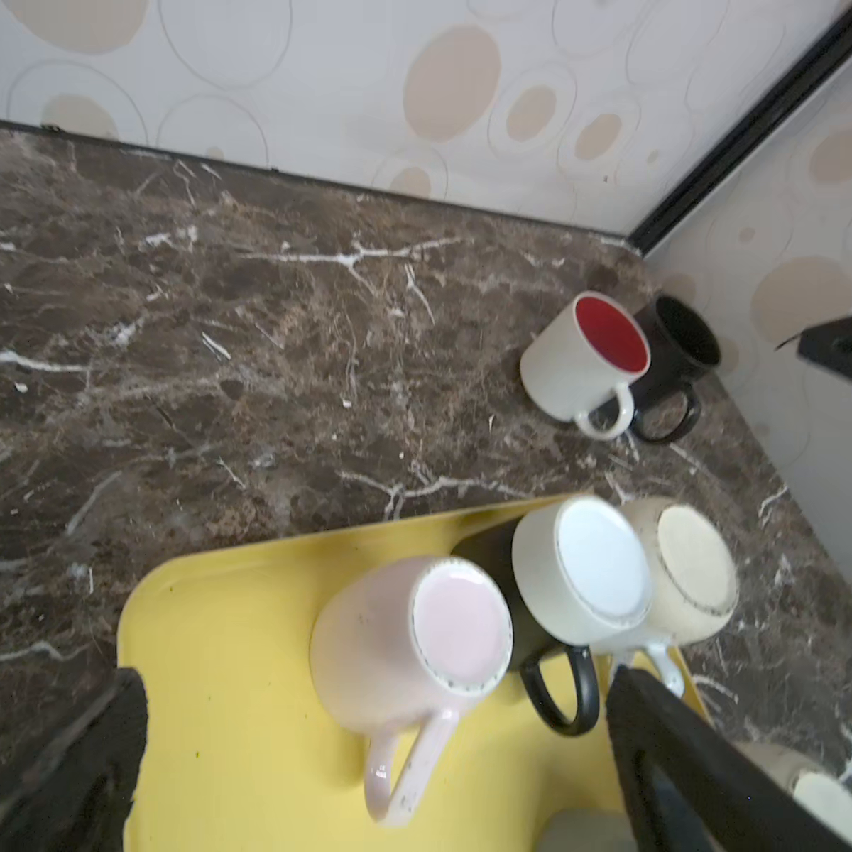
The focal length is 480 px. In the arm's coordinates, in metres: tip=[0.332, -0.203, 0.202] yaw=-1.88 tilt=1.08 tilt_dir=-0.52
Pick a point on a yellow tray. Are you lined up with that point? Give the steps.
Yellow tray: at (250, 770)
Spot straight below the gripper: (236, 740)
Error right in the picture: about 0.009 m
Error up in the picture: about -0.013 m
Picture right, in the arm's axes = (cos(yaw), sin(yaw)) = (cos(-1.88), sin(-1.88)) = (-0.304, -0.953)
Picture up, in the arm's axes = (-sin(yaw), cos(yaw)) = (0.953, -0.304)
Move = error right * picture right + error up * picture up = 0.009 * (-0.304, -0.953) + (-0.013) * (0.953, -0.304) = (-0.015, -0.005) m
Target = tip + move = (0.332, -0.203) + (-0.015, -0.005) = (0.317, -0.208) m
Distance to move = sqrt((-0.015)^2 + (-0.005)^2) = 0.016 m
Lined up (within 0.02 m)? 0.016 < 0.02, so yes
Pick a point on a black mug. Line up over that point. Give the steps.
Black mug: at (487, 548)
Spot straight below the gripper: (236, 740)
Error right in the picture: about 0.135 m
Error up in the picture: about 0.096 m
Picture right, in the arm's axes = (cos(yaw), sin(yaw)) = (cos(-1.88), sin(-1.88)) = (-0.304, -0.953)
Picture up, in the arm's axes = (-sin(yaw), cos(yaw)) = (0.953, -0.304)
Move = error right * picture right + error up * picture up = 0.135 * (-0.304, -0.953) + 0.096 * (0.953, -0.304) = (0.050, -0.158) m
Target = tip + move = (0.332, -0.203) + (0.050, -0.158) = (0.382, -0.361) m
Distance to move = sqrt(0.050^2 + (-0.158)^2) = 0.166 m
Lined up before moving (within 0.02 m)? 0.166 >= 0.02, so no
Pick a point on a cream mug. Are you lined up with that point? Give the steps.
Cream mug: at (411, 643)
Spot straight below the gripper: (236, 740)
Error right in the picture: about 0.052 m
Error up in the picture: about 0.028 m
Picture right, in the arm's axes = (cos(yaw), sin(yaw)) = (cos(-1.88), sin(-1.88)) = (-0.304, -0.953)
Picture up, in the arm's axes = (-sin(yaw), cos(yaw)) = (0.953, -0.304)
Move = error right * picture right + error up * picture up = 0.052 * (-0.304, -0.953) + 0.028 * (0.953, -0.304) = (0.011, -0.058) m
Target = tip + move = (0.332, -0.203) + (0.011, -0.058) = (0.343, -0.261) m
Distance to move = sqrt(0.011^2 + (-0.058)^2) = 0.059 m
Lined up (within 0.02 m)? 0.059 >= 0.02, so no
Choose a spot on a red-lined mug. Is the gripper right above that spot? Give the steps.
Red-lined mug: at (581, 365)
Spot straight below the gripper: (236, 740)
Error right in the picture: about 0.240 m
Error up in the picture: about 0.252 m
Picture right, in the arm's axes = (cos(yaw), sin(yaw)) = (cos(-1.88), sin(-1.88)) = (-0.304, -0.953)
Picture up, in the arm's axes = (-sin(yaw), cos(yaw)) = (0.953, -0.304)
Move = error right * picture right + error up * picture up = 0.240 * (-0.304, -0.953) + 0.252 * (0.953, -0.304) = (0.167, -0.305) m
Target = tip + move = (0.332, -0.203) + (0.167, -0.305) = (0.499, -0.508) m
Distance to move = sqrt(0.167^2 + (-0.305)^2) = 0.348 m
Lined up (within 0.02 m)? 0.348 >= 0.02, so no
